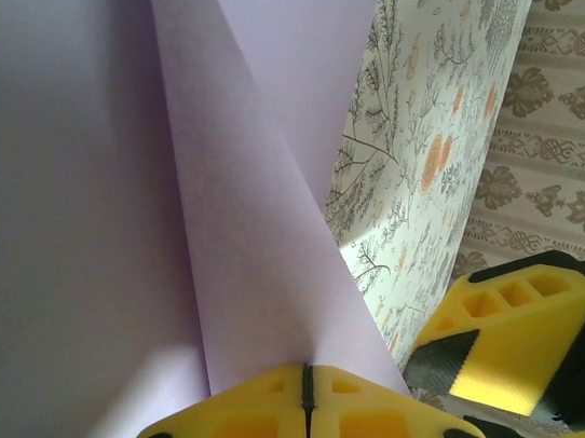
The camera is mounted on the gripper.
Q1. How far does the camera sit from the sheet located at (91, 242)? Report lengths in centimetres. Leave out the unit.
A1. 6.8

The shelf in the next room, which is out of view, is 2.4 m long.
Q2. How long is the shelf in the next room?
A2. 2.4 m

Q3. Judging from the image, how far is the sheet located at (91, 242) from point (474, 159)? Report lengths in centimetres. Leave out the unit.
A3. 47.4

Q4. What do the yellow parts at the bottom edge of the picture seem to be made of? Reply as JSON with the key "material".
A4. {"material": "plastic"}

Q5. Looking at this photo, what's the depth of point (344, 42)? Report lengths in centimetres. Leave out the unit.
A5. 12.5

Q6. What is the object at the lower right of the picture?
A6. Part of a gripper

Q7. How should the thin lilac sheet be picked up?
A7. Pinch it gently by an edge and lift slowly so it doesn't crease or tear.

